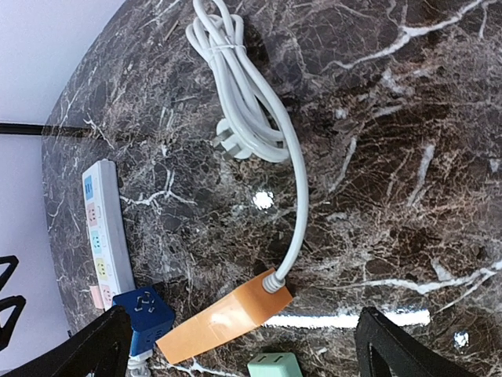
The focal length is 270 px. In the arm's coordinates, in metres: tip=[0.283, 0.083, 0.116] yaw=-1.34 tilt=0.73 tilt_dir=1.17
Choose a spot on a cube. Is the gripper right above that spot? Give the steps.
Cube: pixel (267, 364)
Where the gripper would land: (334, 256)
Error right in the image ≈ -0.041 m
Error up in the image ≈ -0.098 m
Image right, in the arm's axes = (cos(yaw), sin(yaw)) = (cos(-1.34), sin(-1.34)) = (0.229, -0.973)
Image up, in the arm's axes = (-sin(yaw), cos(yaw)) = (0.973, 0.229)
Move = error right * image right + error up * image up = -0.041 * (0.229, -0.973) + (-0.098) * (0.973, 0.229) = (-0.105, 0.017) m
Goal = tip + move = (0.283, 0.083) + (-0.105, 0.017) = (0.178, 0.100) m
Length of the move = sqrt((-0.105)^2 + 0.017^2) = 0.106 m
Lined up (within 0.02 m)? 0.106 >= 0.02, so no
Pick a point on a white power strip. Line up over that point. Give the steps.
White power strip: pixel (105, 225)
Where the gripper would land: (334, 256)
Error right in the image ≈ -0.298 m
Error up in the image ≈ -0.007 m (measured parallel to the ground, though from here the point appears above the landing spot)
Image right, in the arm's axes = (cos(yaw), sin(yaw)) = (cos(-1.34), sin(-1.34)) = (0.229, -0.973)
Image up, in the arm's axes = (-sin(yaw), cos(yaw)) = (0.973, 0.229)
Move = error right * image right + error up * image up = -0.298 * (0.229, -0.973) + (-0.007) * (0.973, 0.229) = (-0.075, 0.288) m
Goal = tip + move = (0.283, 0.083) + (-0.075, 0.288) = (0.208, 0.371) m
Length of the move = sqrt((-0.075)^2 + 0.288^2) = 0.298 m
Lined up before the move (within 0.02 m)? 0.298 >= 0.02, so no
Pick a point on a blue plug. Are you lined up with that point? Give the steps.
Blue plug: pixel (152, 317)
Where the gripper would land: (334, 256)
Error right in the image ≈ -0.195 m
Error up in the image ≈ -0.105 m
Image right, in the arm's axes = (cos(yaw), sin(yaw)) = (cos(-1.34), sin(-1.34)) = (0.229, -0.973)
Image up, in the arm's axes = (-sin(yaw), cos(yaw)) = (0.973, 0.229)
Move = error right * image right + error up * image up = -0.195 * (0.229, -0.973) + (-0.105) * (0.973, 0.229) = (-0.147, 0.166) m
Goal = tip + move = (0.283, 0.083) + (-0.147, 0.166) = (0.136, 0.249) m
Length of the move = sqrt((-0.147)^2 + 0.166^2) = 0.222 m
Lined up (within 0.02 m)? 0.222 >= 0.02, so no
